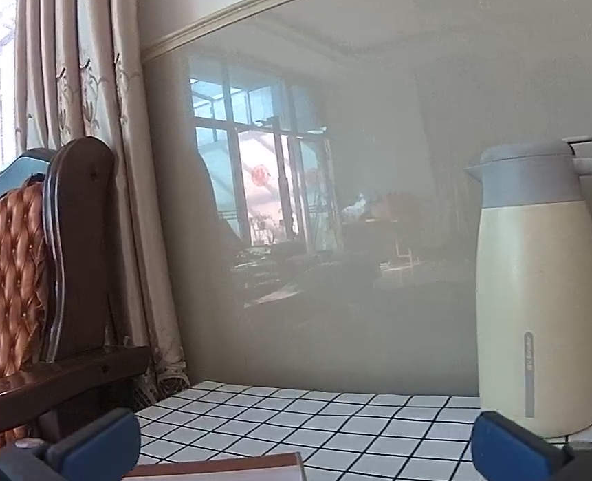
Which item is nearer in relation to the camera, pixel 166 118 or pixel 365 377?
pixel 365 377

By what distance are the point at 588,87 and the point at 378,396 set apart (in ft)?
1.44

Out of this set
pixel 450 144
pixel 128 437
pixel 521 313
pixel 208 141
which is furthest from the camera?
pixel 208 141

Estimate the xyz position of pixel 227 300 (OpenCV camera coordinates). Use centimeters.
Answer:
(-10.3, 8.8, 76.0)

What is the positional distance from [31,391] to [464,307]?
0.54 m

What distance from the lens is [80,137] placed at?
31.94 inches

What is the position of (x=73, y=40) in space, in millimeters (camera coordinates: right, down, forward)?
(-396, -365, 813)

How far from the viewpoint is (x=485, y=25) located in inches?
21.38

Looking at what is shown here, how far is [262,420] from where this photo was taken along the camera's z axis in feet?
1.85

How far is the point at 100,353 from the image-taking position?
2.249 feet

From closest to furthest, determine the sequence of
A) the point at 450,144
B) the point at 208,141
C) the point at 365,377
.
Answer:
the point at 450,144
the point at 365,377
the point at 208,141

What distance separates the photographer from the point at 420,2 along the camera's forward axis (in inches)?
22.90

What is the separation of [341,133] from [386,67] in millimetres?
104

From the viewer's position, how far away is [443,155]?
0.58 m

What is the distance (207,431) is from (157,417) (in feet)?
0.32

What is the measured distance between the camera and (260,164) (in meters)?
0.71

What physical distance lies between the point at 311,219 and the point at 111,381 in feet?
1.18

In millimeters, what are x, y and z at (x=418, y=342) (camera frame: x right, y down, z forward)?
(150, 123, 609)

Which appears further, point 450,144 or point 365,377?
point 365,377

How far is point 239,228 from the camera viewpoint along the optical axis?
0.74 m

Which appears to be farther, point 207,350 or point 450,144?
point 207,350

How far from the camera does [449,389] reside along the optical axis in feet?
1.93

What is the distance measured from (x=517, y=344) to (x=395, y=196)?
258mm
